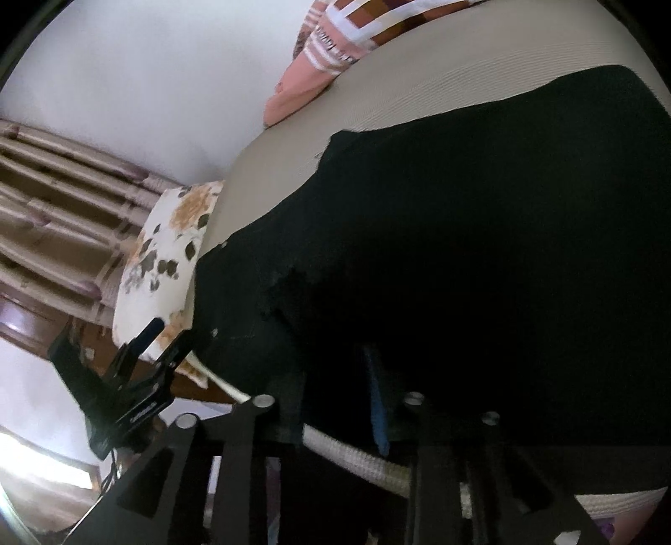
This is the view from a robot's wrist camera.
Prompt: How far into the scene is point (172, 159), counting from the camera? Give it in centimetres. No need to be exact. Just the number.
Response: 82

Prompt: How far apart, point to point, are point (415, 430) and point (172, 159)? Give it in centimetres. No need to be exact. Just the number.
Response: 116

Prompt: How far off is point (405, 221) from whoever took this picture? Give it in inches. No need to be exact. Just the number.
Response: 6

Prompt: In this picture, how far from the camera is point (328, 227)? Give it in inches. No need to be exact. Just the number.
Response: 7

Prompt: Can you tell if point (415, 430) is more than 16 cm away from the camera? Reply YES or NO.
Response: NO

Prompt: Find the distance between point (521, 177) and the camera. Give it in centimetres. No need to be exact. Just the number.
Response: 10

